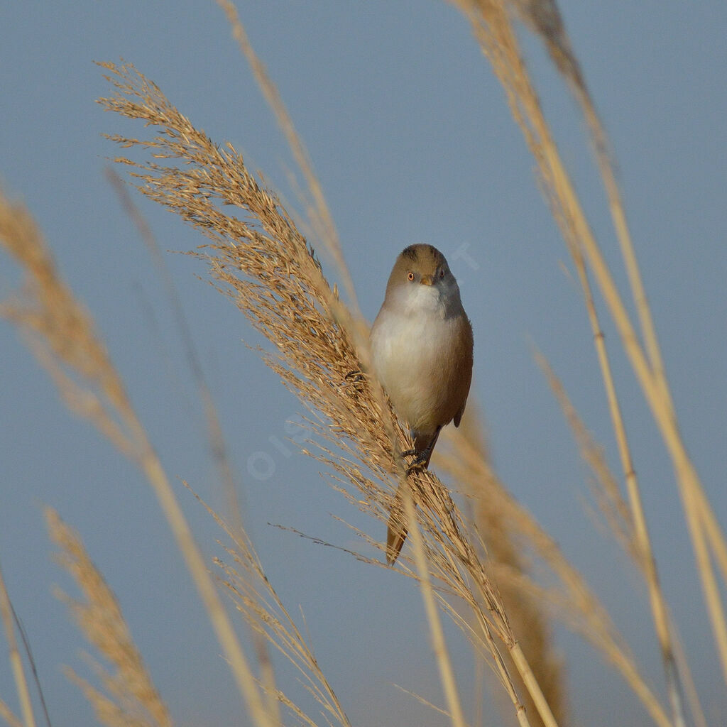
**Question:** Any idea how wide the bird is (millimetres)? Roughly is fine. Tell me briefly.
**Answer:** Looks like 44 mm.

